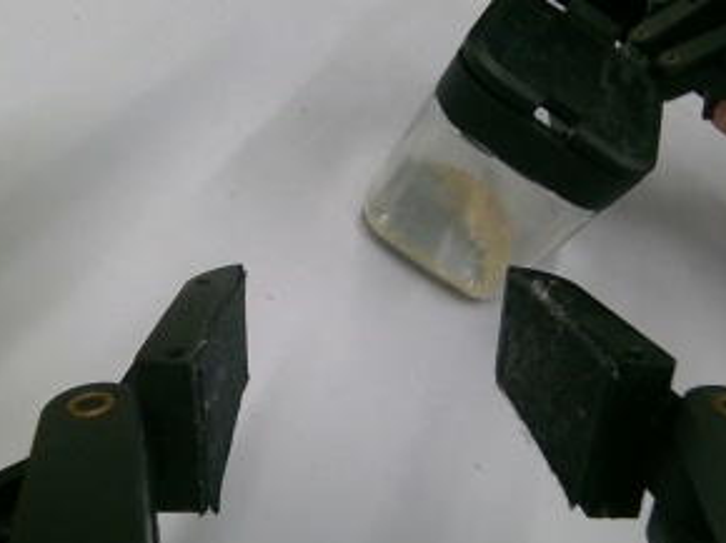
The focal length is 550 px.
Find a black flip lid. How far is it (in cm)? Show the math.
Pixel: (531, 63)
Edges: (467, 40), (652, 169)
Size in pixels = √((652 - 467)² + (169 - 40)²) = 226 px
Real size ≈ 7.2 cm
Distance = focal length · real size / size in pixels = 550 · 7.2 / 226 = 17.5 cm
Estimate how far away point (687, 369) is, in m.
0.265
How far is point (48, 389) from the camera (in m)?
0.158
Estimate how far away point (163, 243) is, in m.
0.196
